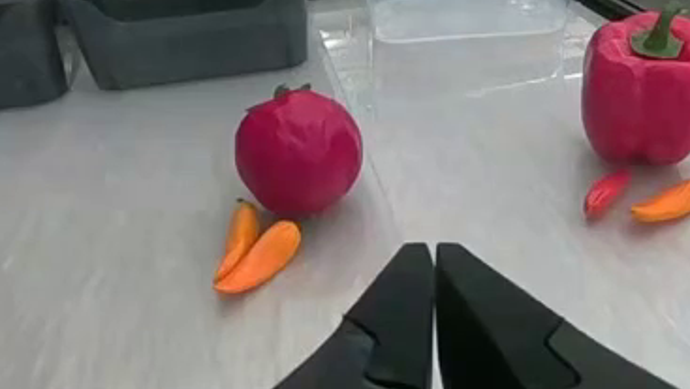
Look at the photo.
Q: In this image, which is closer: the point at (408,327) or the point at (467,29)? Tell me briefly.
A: Should be the point at (408,327).
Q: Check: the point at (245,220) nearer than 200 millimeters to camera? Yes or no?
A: no
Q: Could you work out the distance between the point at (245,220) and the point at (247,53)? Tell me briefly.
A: 221 millimeters
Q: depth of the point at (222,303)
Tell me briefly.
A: 293 millimeters, roughly.
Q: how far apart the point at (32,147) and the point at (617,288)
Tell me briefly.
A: It comes to 389 millimeters.
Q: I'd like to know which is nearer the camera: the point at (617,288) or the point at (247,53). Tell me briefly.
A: The nearer one is the point at (617,288).
